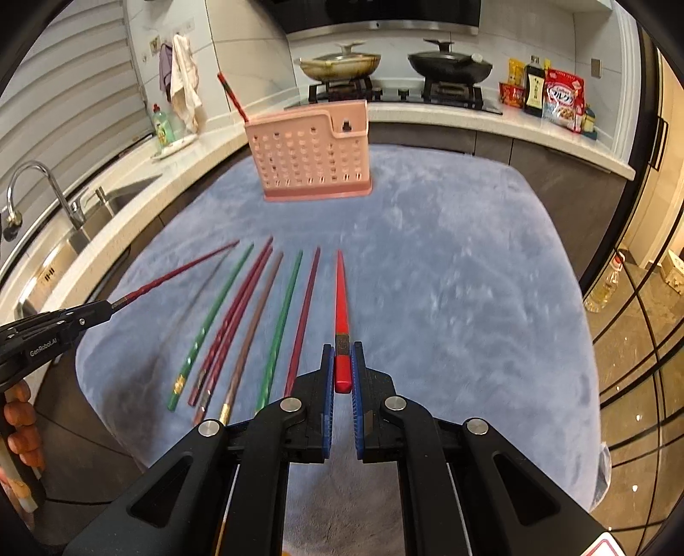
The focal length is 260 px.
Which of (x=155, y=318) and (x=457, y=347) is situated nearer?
(x=457, y=347)

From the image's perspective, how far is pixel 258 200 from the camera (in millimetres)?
439

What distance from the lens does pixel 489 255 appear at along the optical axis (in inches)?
11.64

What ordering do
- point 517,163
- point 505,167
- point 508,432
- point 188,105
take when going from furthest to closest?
point 188,105 > point 517,163 > point 505,167 > point 508,432

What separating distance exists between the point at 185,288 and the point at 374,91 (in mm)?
838

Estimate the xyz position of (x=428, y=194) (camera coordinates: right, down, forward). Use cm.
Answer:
(13.6, -14.9, 39.5)

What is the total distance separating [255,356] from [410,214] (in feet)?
0.91

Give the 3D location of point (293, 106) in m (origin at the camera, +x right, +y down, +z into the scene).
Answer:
(-0.187, -0.680, 0.814)

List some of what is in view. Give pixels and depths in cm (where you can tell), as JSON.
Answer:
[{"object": "bright red chopstick", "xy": [340, 299]}, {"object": "blue fleece mat", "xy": [449, 278], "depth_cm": 27.9}]

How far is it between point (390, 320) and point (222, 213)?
1.178 ft

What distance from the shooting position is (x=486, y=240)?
0.31 meters

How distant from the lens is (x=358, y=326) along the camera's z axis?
0.25m

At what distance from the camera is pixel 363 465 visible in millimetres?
170

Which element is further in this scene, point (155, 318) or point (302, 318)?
point (155, 318)

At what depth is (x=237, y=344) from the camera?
9.93 inches

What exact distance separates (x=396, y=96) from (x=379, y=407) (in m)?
0.97

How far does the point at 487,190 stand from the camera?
1.301ft

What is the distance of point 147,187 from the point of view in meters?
0.49
